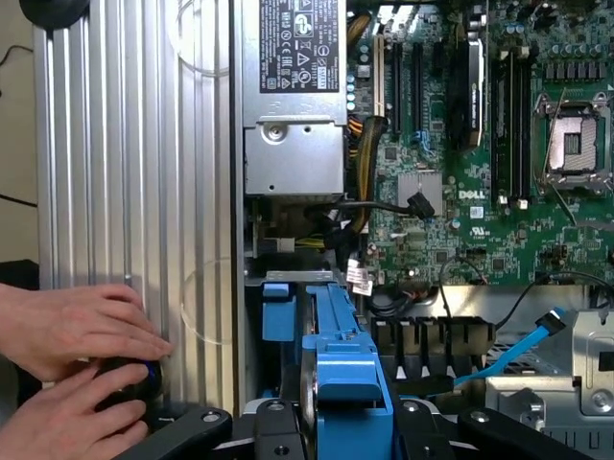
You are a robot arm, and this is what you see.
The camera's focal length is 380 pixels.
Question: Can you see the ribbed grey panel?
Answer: Yes

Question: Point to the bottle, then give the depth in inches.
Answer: No bottle in this image

